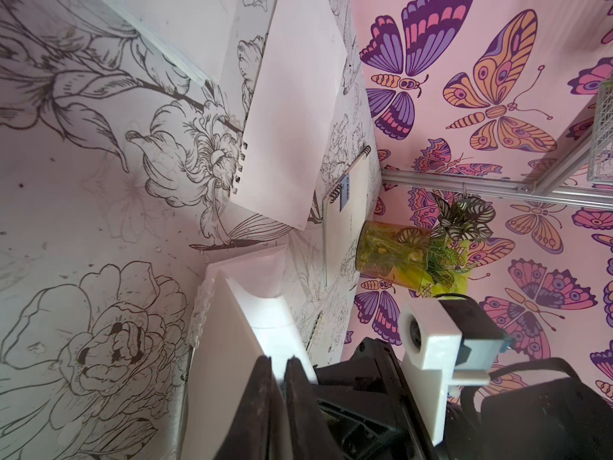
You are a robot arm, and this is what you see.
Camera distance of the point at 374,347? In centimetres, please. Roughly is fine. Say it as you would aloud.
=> Twenty-four centimetres.
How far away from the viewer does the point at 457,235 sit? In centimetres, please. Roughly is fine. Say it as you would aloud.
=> Fifty-eight centimetres.
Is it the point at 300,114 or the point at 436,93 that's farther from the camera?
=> The point at 436,93.
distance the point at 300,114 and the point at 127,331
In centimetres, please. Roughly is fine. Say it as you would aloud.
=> Twenty-six centimetres.
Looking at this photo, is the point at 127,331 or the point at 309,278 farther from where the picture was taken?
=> The point at 309,278.
